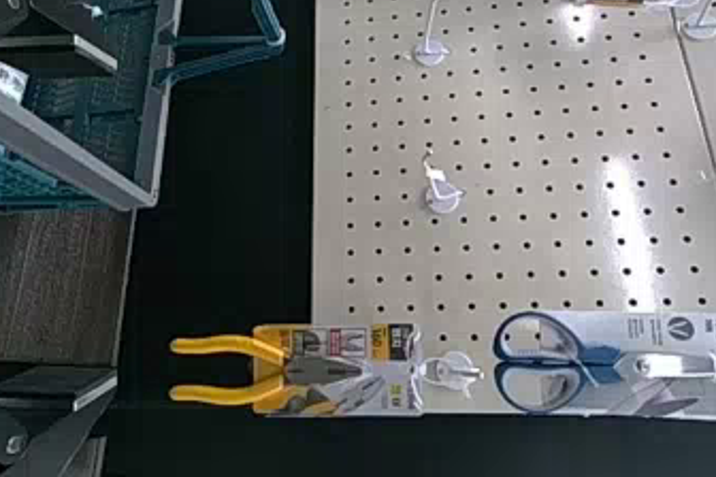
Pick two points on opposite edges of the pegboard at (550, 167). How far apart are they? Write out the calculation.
True size: about 39.8 cm
Edges: (316, 167), (712, 167)
Apparent size = 712 - 316 = 396 px
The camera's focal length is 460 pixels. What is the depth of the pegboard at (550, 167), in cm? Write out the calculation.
Depth = focal length * true size / apparent size = 460 * 39.8 / 396 = 46.2 cm
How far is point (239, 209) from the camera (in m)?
0.565
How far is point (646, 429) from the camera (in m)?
0.428
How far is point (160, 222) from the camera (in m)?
0.580
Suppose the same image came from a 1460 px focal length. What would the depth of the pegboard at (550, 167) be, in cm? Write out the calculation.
Depth = focal length * true size / apparent size = 1460 * 39.8 / 396 = 146.7 cm
